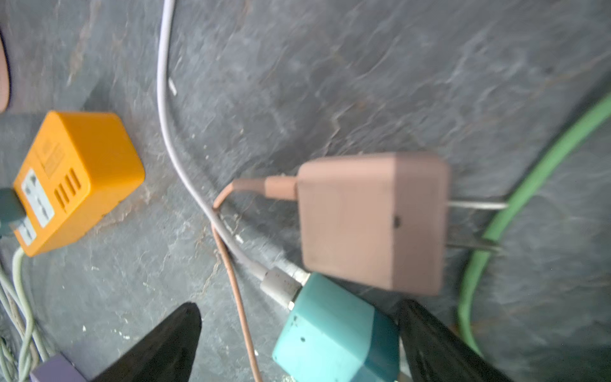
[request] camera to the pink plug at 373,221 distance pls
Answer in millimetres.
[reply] approximately 66 mm
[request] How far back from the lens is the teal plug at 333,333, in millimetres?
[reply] approximately 84 mm
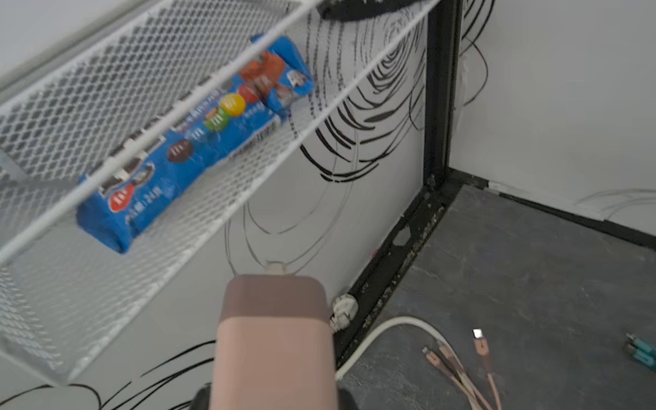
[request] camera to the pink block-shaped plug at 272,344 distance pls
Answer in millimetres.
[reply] approximately 84 mm
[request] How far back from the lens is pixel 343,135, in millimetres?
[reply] approximately 419 mm
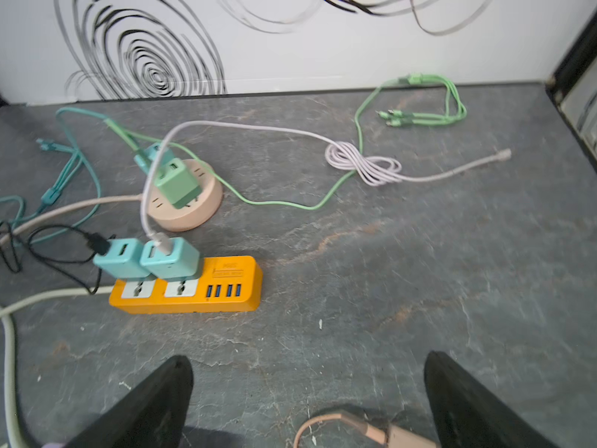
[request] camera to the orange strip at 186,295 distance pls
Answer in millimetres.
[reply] approximately 267 mm
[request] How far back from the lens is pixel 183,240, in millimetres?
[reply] approximately 248 mm
